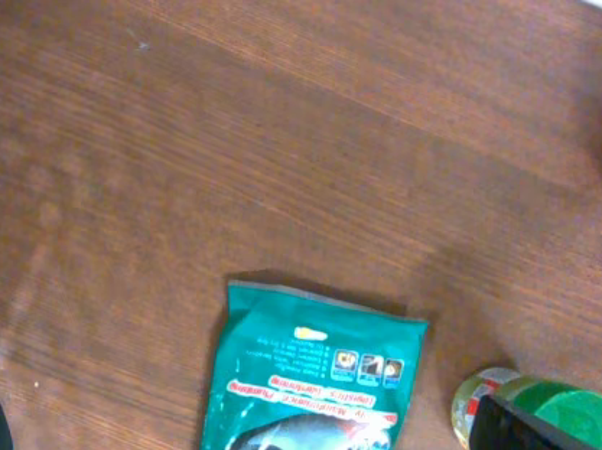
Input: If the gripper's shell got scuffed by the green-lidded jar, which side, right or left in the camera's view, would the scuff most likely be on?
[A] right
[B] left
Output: A
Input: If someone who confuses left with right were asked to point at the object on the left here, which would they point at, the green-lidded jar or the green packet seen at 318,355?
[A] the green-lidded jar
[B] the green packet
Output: A
